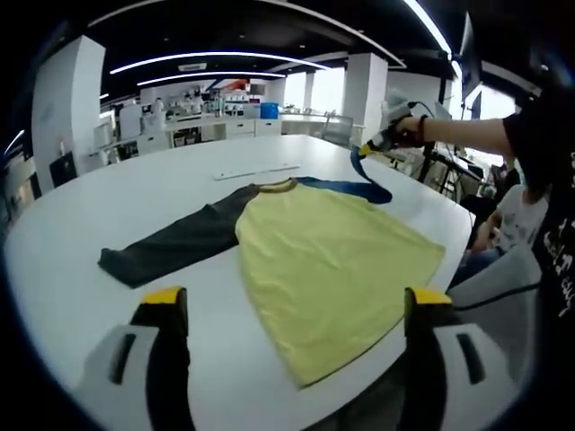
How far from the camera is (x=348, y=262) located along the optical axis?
286 mm

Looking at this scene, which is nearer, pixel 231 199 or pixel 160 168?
pixel 231 199

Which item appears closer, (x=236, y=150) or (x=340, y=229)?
(x=340, y=229)

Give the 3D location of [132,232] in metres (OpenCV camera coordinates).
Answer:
(-0.339, 0.042, 0.287)

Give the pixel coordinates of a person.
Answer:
(538, 171)

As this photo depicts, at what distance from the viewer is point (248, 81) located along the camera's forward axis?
17.147 feet

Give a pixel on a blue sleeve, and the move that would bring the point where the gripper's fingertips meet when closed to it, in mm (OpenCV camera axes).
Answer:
(354,187), offset (174, -122, 400)

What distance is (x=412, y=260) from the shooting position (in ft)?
0.954

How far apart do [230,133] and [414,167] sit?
2.446 meters

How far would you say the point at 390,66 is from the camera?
3.391 metres

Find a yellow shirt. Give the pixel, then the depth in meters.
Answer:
(331, 259), 0.288 meters

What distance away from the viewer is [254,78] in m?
5.475

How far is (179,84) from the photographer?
13.868 ft

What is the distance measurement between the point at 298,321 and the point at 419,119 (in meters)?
0.444

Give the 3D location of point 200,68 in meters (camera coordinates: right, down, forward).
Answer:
(-2.865, -4.373, 4.001)

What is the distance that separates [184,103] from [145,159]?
5374 millimetres

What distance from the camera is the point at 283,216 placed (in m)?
0.374

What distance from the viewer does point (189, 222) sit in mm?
330

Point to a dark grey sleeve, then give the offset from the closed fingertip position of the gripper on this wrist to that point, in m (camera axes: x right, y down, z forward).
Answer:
[175,242], offset (-0.205, 0.003, 0.156)

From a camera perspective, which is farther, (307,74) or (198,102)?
(307,74)

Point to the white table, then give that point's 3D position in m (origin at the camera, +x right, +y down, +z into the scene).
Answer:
(162, 193), at (-0.369, -0.052, 0.432)

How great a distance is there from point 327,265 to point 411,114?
0.386 meters
